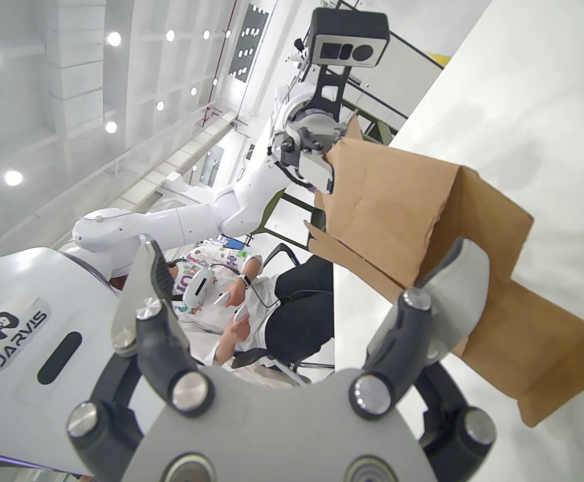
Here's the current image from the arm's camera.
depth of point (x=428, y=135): 400 mm
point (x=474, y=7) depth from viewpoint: 1143 mm
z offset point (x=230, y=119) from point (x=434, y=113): 5582 mm
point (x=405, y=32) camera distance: 1936 mm
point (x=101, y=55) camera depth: 3464 mm
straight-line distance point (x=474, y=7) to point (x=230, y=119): 5829 mm
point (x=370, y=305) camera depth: 407 mm
